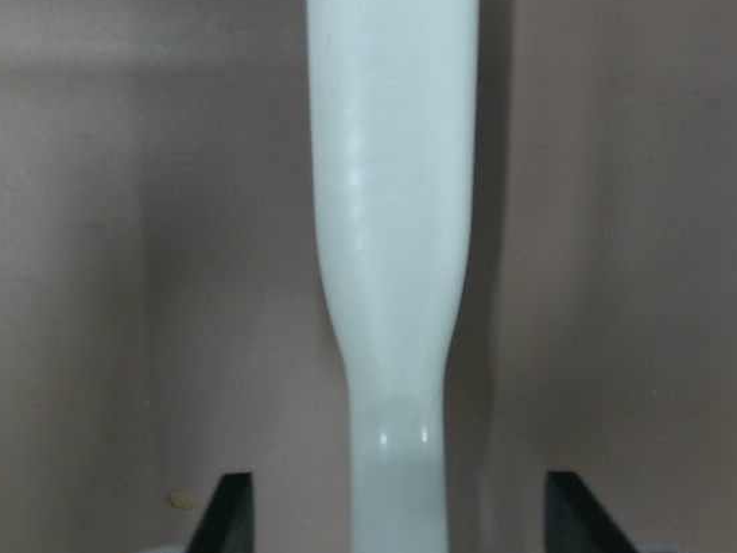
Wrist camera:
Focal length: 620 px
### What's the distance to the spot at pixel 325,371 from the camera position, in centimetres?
21.2 centimetres

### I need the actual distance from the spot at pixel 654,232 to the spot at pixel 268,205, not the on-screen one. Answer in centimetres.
12.6 centimetres

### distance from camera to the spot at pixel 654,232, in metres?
0.207 metres

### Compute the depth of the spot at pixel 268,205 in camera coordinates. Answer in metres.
0.202 metres

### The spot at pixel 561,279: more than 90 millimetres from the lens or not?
yes

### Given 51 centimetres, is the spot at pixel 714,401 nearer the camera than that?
yes

